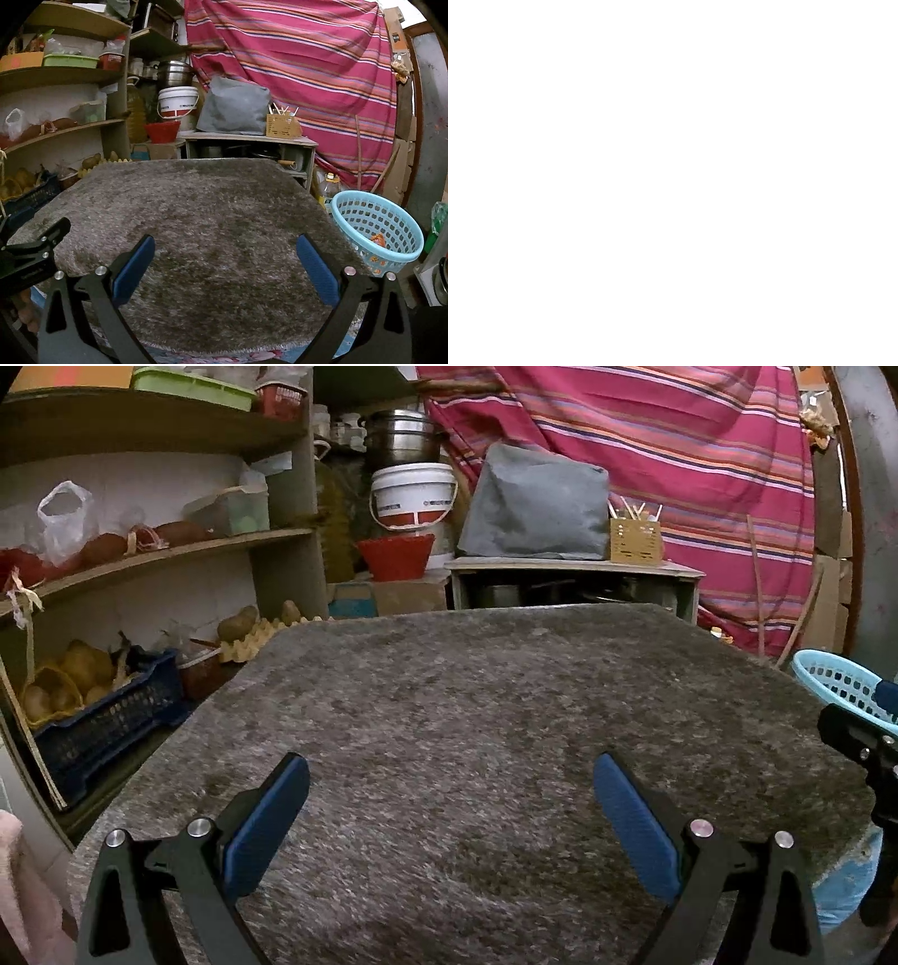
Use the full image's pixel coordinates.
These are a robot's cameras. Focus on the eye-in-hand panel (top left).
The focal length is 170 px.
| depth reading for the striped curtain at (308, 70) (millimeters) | 993 |
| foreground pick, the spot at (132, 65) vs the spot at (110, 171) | spot at (110, 171) |
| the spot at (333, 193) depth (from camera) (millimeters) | 1077 |
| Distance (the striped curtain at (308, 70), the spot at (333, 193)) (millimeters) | 954 |
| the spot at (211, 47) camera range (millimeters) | 1064 |
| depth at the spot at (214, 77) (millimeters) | 991 |
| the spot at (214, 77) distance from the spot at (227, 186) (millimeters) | 916 |
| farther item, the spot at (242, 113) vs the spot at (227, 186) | spot at (242, 113) |
